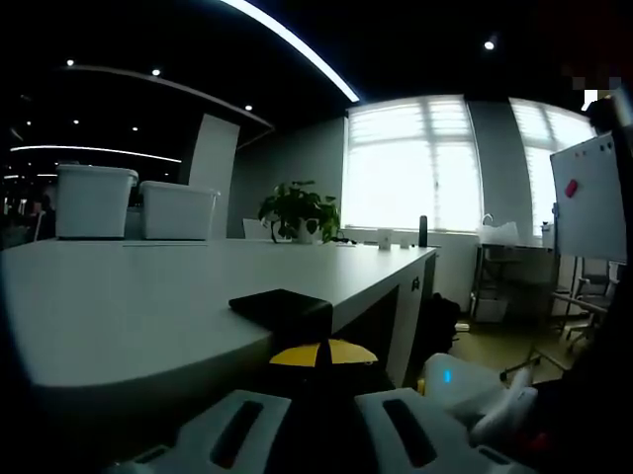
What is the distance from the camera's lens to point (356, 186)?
259.2 cm

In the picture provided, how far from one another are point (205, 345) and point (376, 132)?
2901 mm

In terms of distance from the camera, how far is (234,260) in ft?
1.164

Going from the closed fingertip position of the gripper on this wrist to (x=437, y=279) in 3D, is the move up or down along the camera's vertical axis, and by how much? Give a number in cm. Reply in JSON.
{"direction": "down", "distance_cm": 37.4}

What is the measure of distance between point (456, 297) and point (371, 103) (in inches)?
107.88

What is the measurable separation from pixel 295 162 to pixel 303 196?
7.748ft

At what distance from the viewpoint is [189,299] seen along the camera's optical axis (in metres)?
0.132

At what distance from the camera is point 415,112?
2144 mm

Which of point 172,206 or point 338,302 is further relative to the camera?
point 172,206

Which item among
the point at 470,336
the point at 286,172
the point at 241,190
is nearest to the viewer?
the point at 470,336

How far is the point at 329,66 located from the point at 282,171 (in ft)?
6.361

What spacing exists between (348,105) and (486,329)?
3333mm

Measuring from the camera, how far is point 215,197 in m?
0.885

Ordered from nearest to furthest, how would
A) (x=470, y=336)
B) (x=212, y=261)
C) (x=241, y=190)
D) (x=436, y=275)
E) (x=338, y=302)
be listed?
(x=338, y=302), (x=212, y=261), (x=470, y=336), (x=436, y=275), (x=241, y=190)

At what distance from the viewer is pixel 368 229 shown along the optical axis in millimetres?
2416

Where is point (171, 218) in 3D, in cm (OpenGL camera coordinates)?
(-64.8, 9.2, -71.8)

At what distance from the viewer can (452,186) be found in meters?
1.938

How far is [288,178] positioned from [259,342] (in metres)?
3.312

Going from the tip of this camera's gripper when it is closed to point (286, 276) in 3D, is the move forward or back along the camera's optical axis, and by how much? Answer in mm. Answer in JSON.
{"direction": "forward", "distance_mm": 130}

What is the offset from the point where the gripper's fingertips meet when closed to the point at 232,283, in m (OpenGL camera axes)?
(-0.089, 0.006, -0.071)

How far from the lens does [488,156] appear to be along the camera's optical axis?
1671 mm

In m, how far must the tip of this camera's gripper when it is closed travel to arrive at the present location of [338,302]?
0.037

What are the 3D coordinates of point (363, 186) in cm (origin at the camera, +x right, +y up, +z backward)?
(50.7, 68.2, -254.3)

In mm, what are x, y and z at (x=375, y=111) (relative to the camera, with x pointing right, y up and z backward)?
(731, 1812, -2461)

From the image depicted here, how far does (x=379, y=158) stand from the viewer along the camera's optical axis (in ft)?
7.972

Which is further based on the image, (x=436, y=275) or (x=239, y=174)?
(x=239, y=174)

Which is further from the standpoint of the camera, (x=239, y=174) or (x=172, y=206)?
(x=239, y=174)
